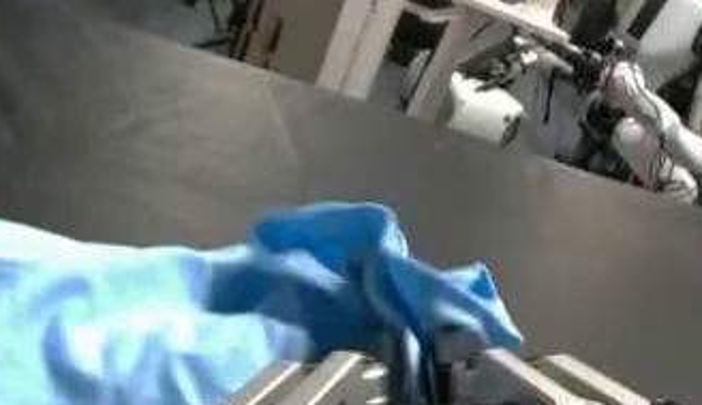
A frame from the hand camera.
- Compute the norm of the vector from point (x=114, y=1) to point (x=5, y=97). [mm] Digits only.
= 2783
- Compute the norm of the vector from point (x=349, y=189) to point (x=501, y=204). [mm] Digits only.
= 146
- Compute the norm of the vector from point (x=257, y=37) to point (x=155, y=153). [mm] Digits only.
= 1467
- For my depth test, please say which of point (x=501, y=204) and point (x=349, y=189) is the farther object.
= point (x=501, y=204)
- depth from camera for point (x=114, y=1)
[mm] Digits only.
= 2943
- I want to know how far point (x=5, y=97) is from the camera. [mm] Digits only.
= 393
